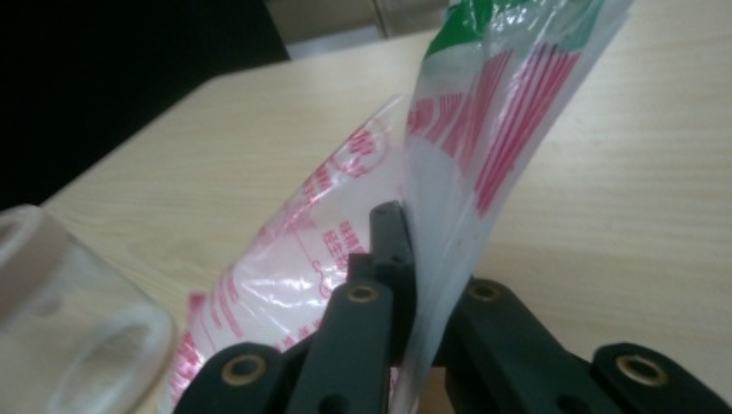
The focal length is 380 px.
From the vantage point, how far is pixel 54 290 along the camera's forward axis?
155mm

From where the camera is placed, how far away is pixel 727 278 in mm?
132

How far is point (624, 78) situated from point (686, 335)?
0.579ft

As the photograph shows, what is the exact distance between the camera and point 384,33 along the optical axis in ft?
5.30

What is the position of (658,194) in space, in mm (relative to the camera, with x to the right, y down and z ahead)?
(132, -6, 167)

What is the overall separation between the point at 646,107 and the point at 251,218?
0.26 meters

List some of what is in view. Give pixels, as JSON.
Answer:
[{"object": "bag", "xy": [466, 173]}]

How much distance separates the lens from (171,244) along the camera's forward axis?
291 millimetres

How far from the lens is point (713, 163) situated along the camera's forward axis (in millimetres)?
168

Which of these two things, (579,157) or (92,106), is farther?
(92,106)

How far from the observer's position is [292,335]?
166 millimetres

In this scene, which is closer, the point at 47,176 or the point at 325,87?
the point at 325,87

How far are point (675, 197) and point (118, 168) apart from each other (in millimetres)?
553

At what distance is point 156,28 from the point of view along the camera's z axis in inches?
43.27

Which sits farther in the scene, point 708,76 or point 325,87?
point 325,87

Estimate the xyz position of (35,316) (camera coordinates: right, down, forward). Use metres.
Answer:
(-0.132, 0.044, 0.149)

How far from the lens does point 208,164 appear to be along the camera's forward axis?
0.38 m

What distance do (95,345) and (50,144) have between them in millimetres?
1131
